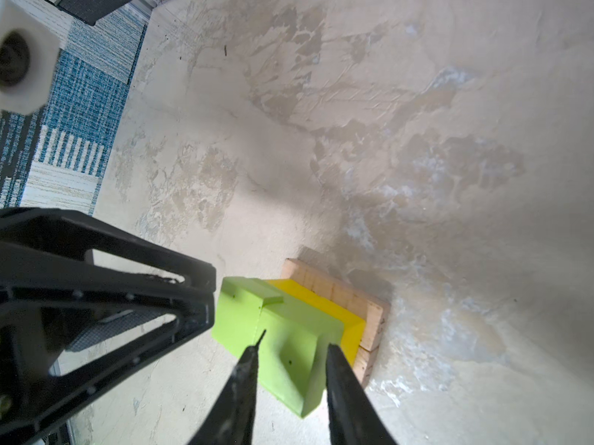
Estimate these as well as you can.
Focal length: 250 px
Relative to the camera, pixel (41, 303) sits at a depth of 0.079 m.
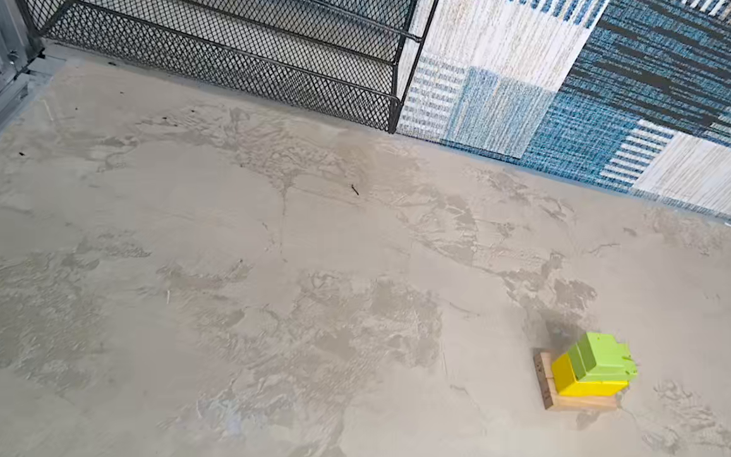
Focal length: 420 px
Relative to the camera, pixel (28, 121) sits at a depth of 0.469 m.
